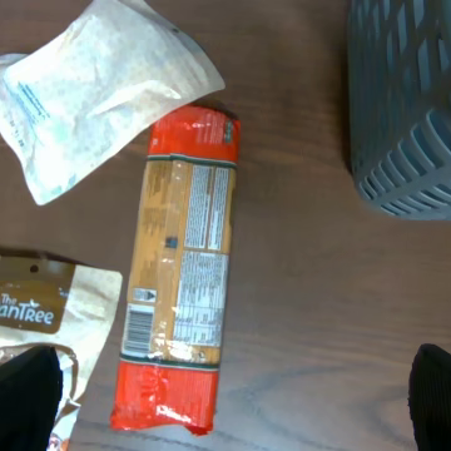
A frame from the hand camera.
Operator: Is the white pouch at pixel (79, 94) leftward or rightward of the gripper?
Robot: Left, judging by the image.
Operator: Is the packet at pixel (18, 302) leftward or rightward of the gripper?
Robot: Left, judging by the image.
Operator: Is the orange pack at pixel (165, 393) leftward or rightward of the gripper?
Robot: Left, judging by the image.
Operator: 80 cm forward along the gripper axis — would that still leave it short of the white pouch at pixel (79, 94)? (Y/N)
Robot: N
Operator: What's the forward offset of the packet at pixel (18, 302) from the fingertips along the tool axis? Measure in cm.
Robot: I'd say 21.2 cm.
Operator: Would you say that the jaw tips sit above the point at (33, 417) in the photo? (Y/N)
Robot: Y.
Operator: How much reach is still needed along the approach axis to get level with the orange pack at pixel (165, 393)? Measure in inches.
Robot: Still 6.8 in.
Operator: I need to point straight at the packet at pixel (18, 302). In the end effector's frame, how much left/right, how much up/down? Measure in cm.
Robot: Move 17.6 cm to the left and 14.0 cm down.
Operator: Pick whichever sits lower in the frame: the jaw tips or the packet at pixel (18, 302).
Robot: In the frame, the jaw tips appear lower than the packet at pixel (18, 302).
